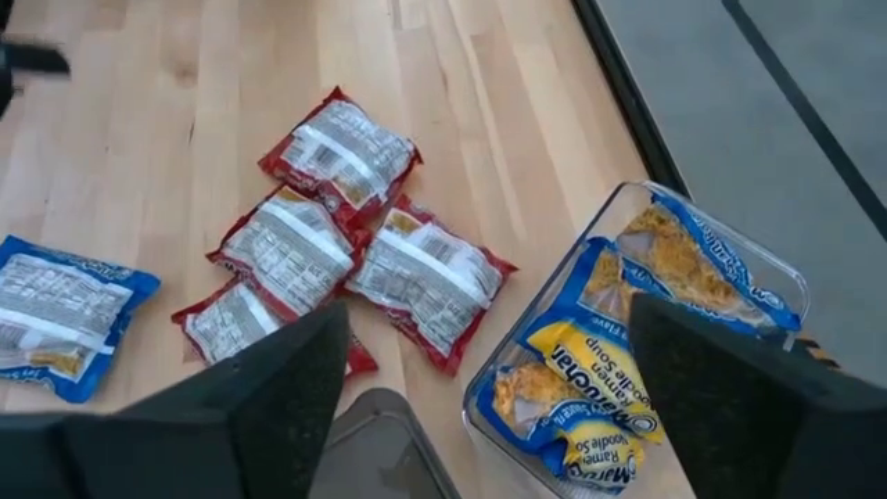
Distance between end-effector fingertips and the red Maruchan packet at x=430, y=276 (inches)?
10.7 inches
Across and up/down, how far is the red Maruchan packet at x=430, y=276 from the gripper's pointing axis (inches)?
0.8 inches to the left, 3.9 inches down
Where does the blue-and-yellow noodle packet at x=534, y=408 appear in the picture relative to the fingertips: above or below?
below
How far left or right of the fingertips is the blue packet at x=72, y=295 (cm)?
32.7 centimetres to the left
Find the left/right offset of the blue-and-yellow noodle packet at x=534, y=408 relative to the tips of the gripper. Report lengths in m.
0.053 metres to the right
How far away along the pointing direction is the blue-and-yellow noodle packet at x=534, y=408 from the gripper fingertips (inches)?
6.2 inches
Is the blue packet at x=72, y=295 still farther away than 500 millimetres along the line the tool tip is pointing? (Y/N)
N
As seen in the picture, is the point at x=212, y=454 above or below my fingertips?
below
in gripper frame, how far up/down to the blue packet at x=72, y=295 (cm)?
11.6 centimetres down
